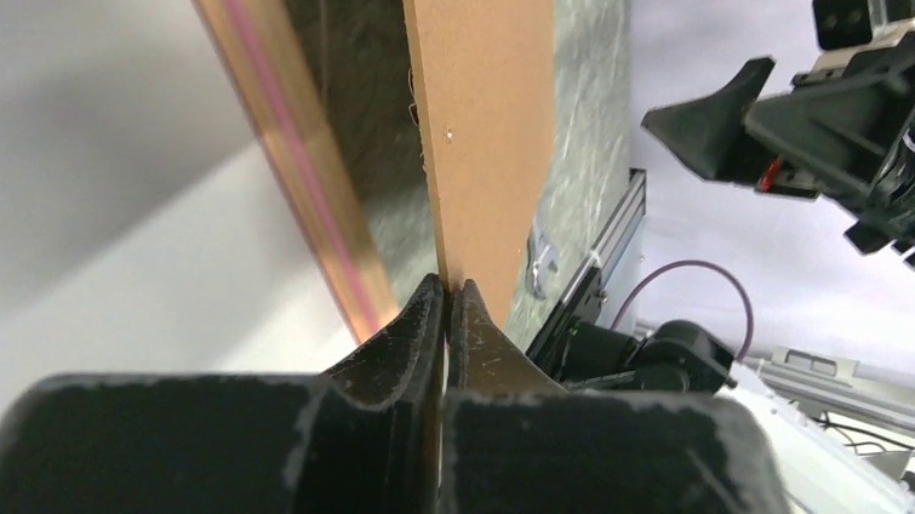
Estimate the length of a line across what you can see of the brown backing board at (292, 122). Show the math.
Real size ≈ 2.8 cm
Opposite edges: (259, 138), (321, 109)
Size in the image = sqrt((321 - 259)^2 + (138 - 109)^2) = 68 px
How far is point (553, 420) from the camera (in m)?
0.03
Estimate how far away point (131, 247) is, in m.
0.16
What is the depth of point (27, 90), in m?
0.13
